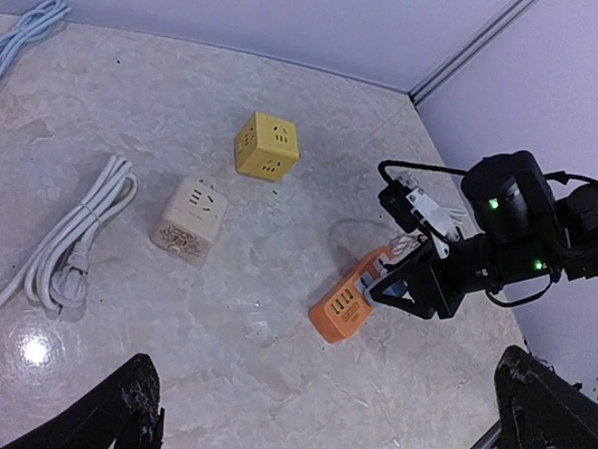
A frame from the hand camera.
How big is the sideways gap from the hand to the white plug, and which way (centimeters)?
12.2cm left.
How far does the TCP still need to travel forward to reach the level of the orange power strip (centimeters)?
26.6cm.
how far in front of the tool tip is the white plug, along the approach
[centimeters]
22.9cm.
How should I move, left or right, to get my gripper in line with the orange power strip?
Right.
